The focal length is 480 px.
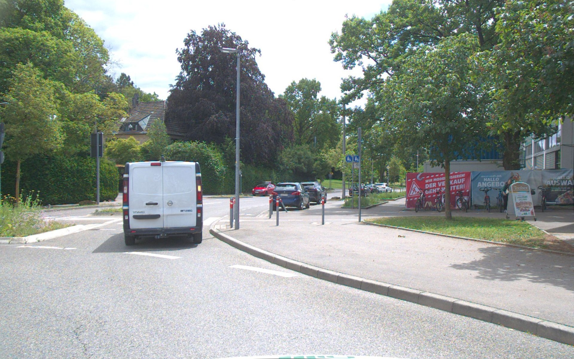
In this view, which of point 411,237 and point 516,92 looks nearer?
point 516,92

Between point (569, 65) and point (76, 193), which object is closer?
point (569, 65)

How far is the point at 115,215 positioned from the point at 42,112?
7909 millimetres

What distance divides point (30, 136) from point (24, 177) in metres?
5.26

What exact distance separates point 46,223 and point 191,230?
5.15 metres

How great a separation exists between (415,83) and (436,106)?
1203mm

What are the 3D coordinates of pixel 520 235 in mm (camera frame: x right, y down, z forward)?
(5336, 1304, 11240)

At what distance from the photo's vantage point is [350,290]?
264 inches

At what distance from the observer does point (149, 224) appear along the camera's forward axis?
427 inches

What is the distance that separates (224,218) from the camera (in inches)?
822

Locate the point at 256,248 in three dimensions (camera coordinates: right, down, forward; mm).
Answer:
(-737, 1434, 10086)

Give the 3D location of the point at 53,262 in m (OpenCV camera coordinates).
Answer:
(-4.53, 1.55, 9.19)

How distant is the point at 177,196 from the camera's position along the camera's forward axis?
11.0 meters

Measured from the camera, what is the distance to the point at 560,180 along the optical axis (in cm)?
2481

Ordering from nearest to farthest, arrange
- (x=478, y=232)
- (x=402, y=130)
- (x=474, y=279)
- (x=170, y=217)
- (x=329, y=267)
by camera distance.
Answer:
(x=474, y=279)
(x=329, y=267)
(x=170, y=217)
(x=478, y=232)
(x=402, y=130)

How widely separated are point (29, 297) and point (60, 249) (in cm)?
498

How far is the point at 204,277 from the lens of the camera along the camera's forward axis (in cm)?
773

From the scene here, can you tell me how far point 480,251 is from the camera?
29.9 feet

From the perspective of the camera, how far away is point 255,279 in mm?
7555

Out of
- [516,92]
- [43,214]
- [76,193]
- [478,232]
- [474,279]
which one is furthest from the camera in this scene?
[76,193]

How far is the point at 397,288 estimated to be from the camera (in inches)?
249

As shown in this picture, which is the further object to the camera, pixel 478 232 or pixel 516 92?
pixel 478 232

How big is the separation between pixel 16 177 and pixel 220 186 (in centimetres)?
2719
